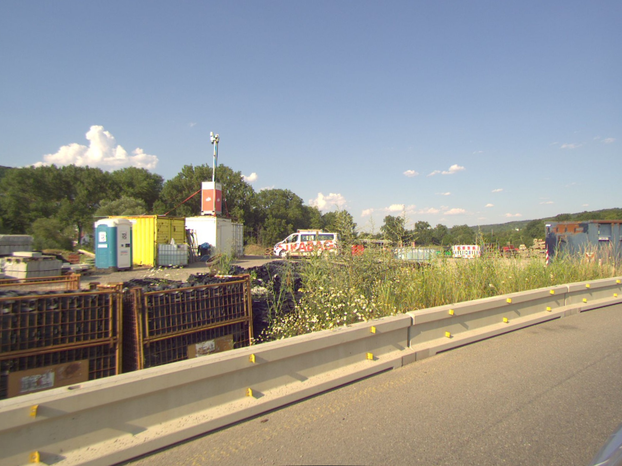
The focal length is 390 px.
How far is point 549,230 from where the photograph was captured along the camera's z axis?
17.2m

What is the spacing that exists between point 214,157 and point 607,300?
24.2 metres

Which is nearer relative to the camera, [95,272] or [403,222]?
[403,222]

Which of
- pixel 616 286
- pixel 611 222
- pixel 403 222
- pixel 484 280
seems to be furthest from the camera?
pixel 611 222

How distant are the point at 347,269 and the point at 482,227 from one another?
402cm

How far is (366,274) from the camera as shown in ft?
17.2

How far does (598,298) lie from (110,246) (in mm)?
17393

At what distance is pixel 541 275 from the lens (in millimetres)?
7092

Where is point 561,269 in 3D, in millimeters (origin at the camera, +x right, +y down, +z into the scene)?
(4958, 702, 7470)

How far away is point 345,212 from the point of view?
5276 mm

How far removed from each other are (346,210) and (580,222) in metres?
14.4

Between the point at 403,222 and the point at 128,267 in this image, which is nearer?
the point at 403,222

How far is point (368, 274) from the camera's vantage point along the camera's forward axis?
5193 millimetres

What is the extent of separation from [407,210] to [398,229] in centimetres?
27

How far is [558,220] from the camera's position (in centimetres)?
1662

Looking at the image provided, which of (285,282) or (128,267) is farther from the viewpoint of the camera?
(128,267)

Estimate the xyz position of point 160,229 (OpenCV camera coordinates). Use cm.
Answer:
(-779, -17, 2032)

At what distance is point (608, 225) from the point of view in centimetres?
1493

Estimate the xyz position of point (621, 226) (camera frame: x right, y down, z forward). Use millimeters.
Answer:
(12381, -236, 14935)

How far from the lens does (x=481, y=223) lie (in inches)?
319

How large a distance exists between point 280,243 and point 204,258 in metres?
6.62

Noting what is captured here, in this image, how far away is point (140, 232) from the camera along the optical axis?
795 inches

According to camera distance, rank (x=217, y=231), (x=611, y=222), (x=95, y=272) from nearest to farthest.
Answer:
(x=611, y=222), (x=95, y=272), (x=217, y=231)
